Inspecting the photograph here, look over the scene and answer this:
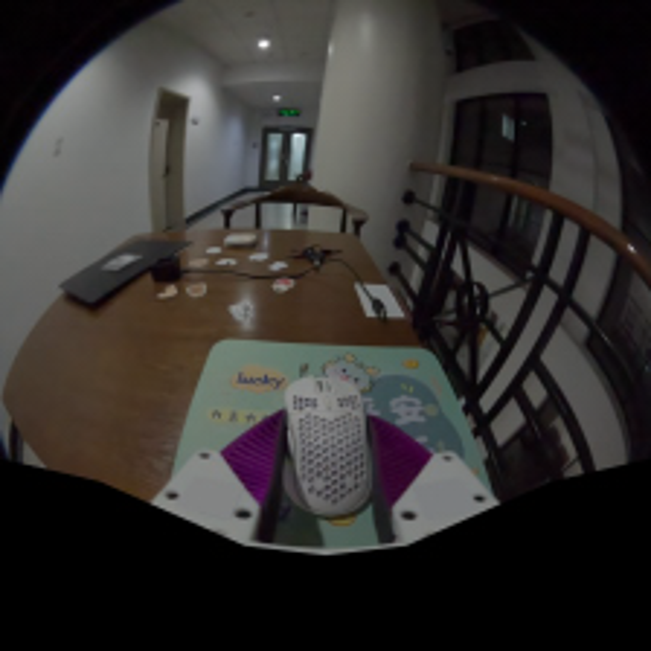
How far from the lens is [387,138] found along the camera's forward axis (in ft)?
3.69

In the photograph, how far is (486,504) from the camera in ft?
0.18

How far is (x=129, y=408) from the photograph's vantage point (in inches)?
7.01

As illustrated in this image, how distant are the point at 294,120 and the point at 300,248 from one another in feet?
22.23

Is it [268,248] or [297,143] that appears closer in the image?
[268,248]

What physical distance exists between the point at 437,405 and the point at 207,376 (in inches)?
9.06

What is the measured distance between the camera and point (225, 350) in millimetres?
264

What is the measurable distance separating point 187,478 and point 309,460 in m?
0.07

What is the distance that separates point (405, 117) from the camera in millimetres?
1022

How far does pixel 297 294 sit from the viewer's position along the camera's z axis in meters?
0.38

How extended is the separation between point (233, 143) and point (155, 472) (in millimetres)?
6312

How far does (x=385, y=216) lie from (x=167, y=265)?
1.35 meters

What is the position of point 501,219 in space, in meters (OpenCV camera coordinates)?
(3.043, -1.827, 3.334)

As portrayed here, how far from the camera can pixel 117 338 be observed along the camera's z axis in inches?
9.82

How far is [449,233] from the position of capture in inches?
37.24

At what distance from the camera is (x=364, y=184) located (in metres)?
1.34

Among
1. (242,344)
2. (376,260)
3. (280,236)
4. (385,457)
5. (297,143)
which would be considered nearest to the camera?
(385,457)

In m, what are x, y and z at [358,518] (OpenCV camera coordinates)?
(0.023, 0.135, 0.137)

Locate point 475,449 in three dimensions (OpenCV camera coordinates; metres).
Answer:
(0.138, 0.115, 0.184)

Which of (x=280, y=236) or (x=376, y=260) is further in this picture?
(x=376, y=260)

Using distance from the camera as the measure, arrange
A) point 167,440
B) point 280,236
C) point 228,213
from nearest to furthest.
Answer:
point 167,440
point 280,236
point 228,213

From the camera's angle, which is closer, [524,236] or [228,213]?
[228,213]

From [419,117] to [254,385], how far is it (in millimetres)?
1619
